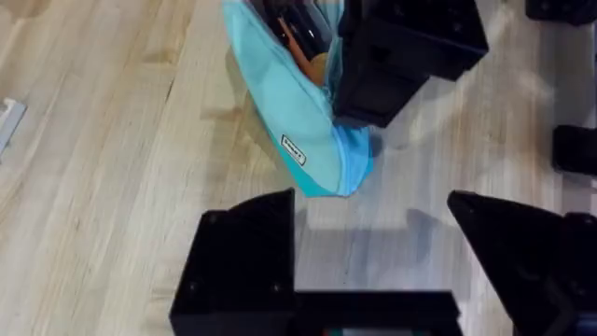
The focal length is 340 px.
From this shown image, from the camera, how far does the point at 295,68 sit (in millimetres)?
291

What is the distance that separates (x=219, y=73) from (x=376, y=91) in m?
0.243

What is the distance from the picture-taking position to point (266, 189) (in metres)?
0.350

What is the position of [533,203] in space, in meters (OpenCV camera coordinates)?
(0.225, 0.030, 0.322)

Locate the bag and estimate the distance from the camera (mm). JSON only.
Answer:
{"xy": [302, 131], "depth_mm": 303}

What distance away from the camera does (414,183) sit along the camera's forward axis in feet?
1.106

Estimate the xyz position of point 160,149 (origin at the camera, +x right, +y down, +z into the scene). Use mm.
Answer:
(-148, -24, 374)

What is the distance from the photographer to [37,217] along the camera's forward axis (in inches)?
14.43

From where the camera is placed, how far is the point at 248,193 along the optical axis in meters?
0.351

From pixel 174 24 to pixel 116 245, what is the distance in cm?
26.6

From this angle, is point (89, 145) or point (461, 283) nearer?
point (461, 283)

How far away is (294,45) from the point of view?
0.340 meters

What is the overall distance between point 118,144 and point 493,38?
430 mm

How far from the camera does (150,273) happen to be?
339 millimetres

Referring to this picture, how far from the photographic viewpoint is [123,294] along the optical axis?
0.336m

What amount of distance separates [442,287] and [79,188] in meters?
0.385

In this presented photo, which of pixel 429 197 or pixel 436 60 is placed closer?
pixel 436 60

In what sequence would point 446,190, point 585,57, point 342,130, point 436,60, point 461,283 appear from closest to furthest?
point 436,60
point 342,130
point 461,283
point 446,190
point 585,57
